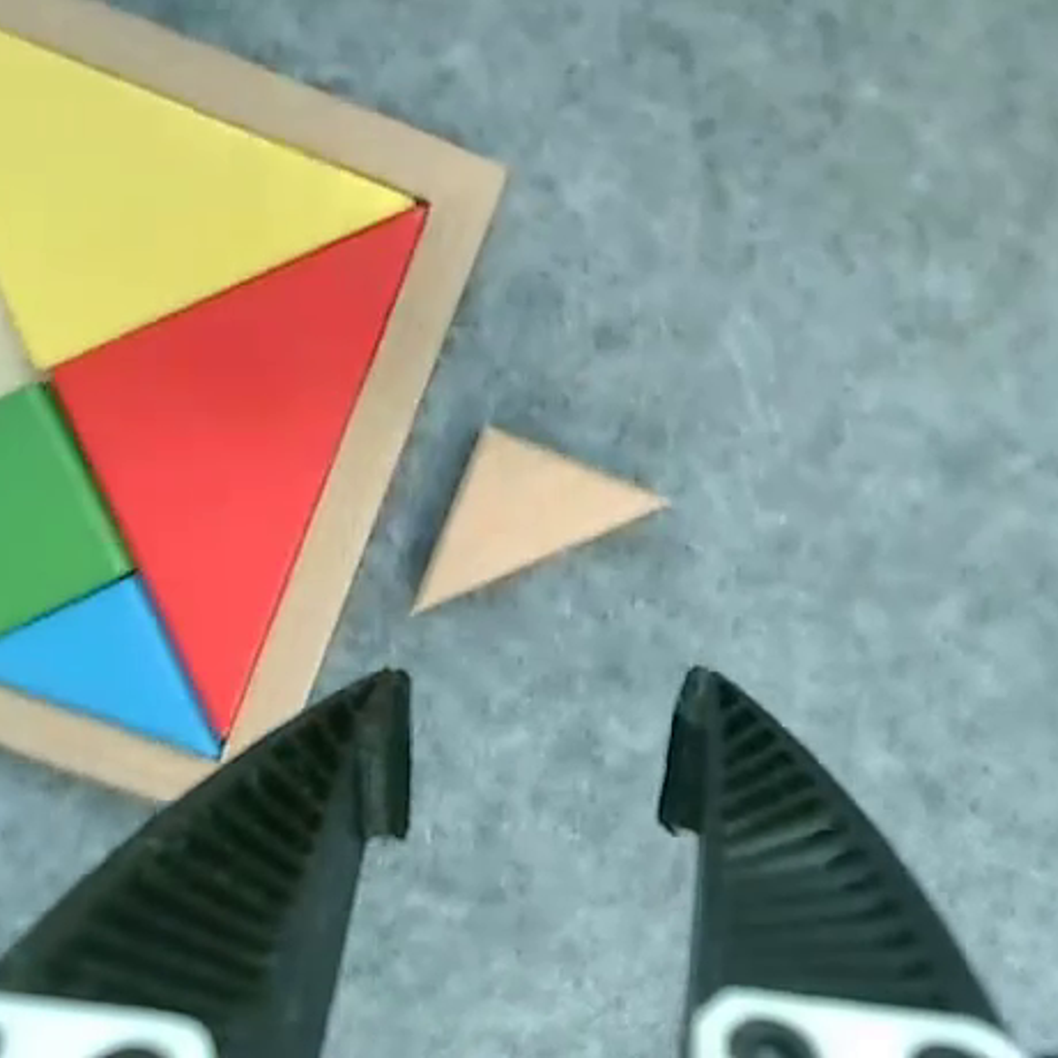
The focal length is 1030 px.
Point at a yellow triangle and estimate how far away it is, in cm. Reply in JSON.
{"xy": [116, 205], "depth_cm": 16.9}
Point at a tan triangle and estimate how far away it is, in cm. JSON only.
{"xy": [530, 504], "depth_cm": 17.4}
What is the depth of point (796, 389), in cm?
18.3
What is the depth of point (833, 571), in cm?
18.6
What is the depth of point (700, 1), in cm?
17.8
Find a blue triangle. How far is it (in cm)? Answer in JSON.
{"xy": [95, 656], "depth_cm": 17.5}
